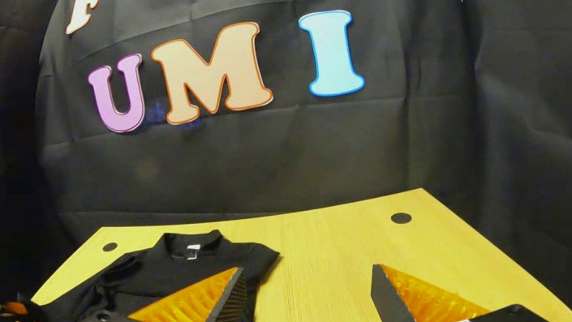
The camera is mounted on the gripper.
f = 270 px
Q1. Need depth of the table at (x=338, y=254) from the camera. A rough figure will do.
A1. 51 centimeters.

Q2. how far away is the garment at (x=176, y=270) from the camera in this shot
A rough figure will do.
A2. 49 centimeters.

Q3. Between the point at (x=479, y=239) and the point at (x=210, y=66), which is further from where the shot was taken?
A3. The point at (x=210, y=66).

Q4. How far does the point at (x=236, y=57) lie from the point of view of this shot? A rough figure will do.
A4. 74 centimeters.

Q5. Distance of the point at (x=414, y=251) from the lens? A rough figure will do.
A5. 46 centimeters.

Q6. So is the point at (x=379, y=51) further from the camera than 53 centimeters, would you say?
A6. Yep.

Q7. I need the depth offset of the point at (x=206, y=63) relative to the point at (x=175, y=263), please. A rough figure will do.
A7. 23 centimeters.

